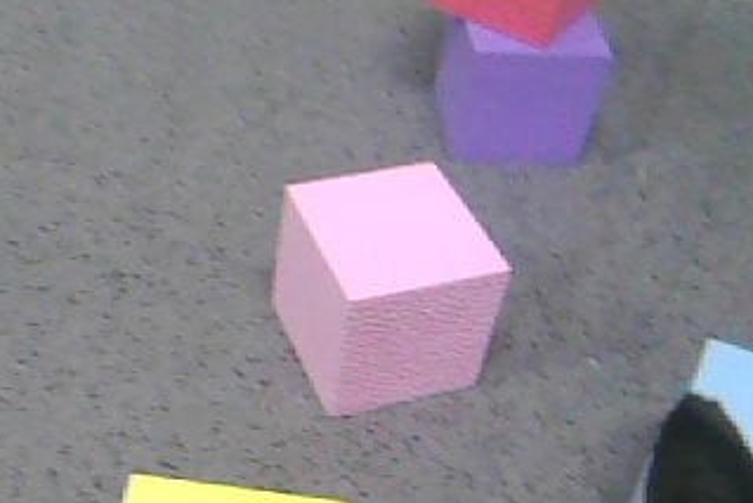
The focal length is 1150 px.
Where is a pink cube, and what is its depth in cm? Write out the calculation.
Position in the image: (393, 277)
Edges: (371, 173), (412, 398)
Size in pixels = √((412 − 371)² + (398 − 173)²) = 229 px
Real size ≈ 8.3 cm
Depth = focal length × real size / size in pixels = 1150 × 8.3 / 229 = 41.7 cm
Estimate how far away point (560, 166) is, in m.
0.539
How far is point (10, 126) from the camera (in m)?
0.533
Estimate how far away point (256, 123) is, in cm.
54.8
